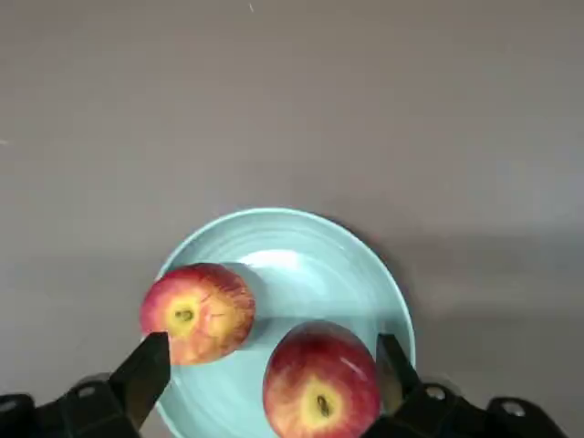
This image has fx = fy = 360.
> Does the end effector need a leftward or rightward shift to align with the plate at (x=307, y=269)?
Right, no doubt.
> If the gripper moves 20 cm in the direction it points, is it still short of the plate, or not? True or false?
False.
